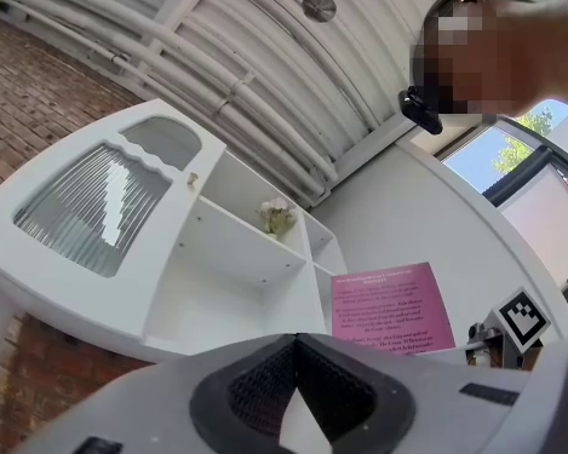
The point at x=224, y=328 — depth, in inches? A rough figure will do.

The depth is 19 in.

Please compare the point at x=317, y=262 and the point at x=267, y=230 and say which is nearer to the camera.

The point at x=267, y=230, I think.

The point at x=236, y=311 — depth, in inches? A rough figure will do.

22 in, roughly.

